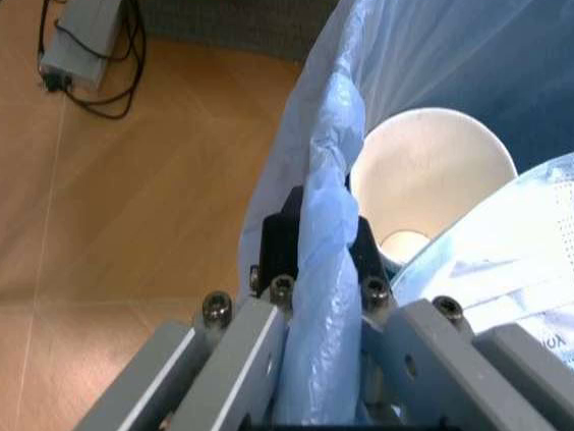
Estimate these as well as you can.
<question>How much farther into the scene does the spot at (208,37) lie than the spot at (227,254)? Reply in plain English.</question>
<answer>About 14.2 centimetres.</answer>
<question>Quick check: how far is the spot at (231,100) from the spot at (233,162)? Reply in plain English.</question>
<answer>roughly 16.2 centimetres</answer>
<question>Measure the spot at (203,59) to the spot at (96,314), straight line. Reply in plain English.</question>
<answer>It's about 62.4 centimetres.</answer>
